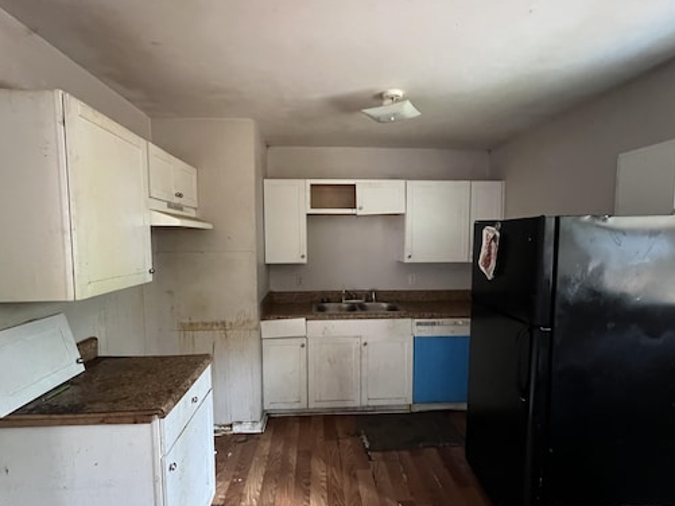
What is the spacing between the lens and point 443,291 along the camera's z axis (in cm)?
376

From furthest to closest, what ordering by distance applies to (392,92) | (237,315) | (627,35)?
(237,315) → (392,92) → (627,35)

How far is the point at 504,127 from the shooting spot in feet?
9.90

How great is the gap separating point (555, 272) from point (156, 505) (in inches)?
74.0

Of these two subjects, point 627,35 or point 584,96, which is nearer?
point 627,35

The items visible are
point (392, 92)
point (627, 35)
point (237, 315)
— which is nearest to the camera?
point (627, 35)

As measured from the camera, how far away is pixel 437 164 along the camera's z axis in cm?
377

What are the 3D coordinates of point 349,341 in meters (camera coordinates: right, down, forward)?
(0.10, 0.77, 3.12)

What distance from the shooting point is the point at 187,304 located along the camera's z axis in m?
2.79

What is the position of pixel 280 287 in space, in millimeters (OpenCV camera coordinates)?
(-572, 352, 3660)

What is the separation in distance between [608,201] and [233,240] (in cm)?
252

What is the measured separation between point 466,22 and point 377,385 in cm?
267

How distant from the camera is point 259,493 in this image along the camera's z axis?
2165 millimetres

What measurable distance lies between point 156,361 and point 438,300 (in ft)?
8.90

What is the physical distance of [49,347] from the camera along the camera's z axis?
5.14ft

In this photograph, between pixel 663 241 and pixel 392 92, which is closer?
pixel 663 241

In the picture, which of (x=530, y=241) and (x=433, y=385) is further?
(x=433, y=385)

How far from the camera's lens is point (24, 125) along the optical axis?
1.27 m

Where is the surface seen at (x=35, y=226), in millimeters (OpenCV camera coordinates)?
(-1077, -92, 1295)

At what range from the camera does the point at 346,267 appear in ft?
12.2

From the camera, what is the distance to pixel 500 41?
1.66 metres

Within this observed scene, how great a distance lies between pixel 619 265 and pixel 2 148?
8.08 ft

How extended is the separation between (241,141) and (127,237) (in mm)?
1340
